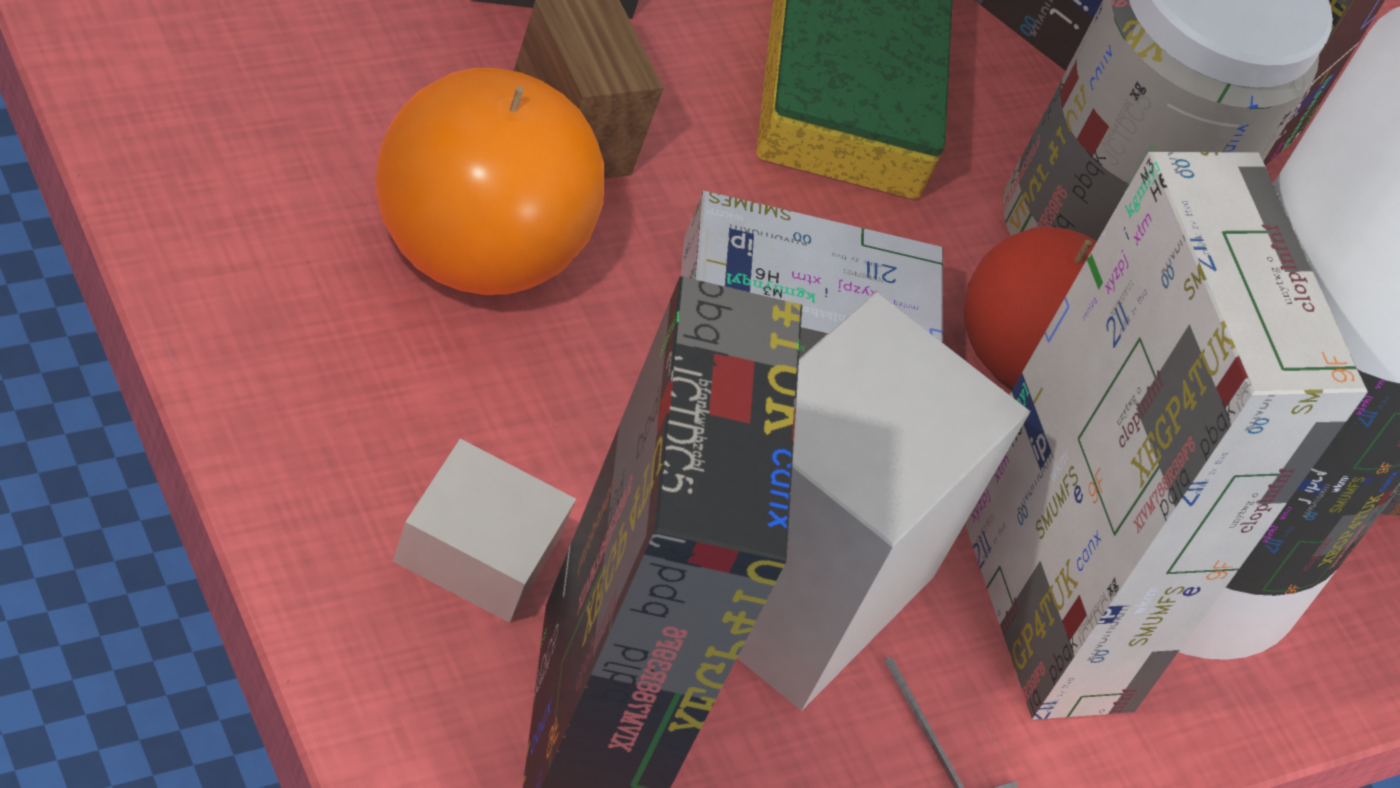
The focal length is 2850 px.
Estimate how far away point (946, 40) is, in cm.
109.6
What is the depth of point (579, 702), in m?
0.80
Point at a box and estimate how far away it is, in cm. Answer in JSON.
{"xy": [873, 489], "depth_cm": 86.3}
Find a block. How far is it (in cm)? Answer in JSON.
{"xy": [483, 530], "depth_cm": 90.6}
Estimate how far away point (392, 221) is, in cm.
96.3
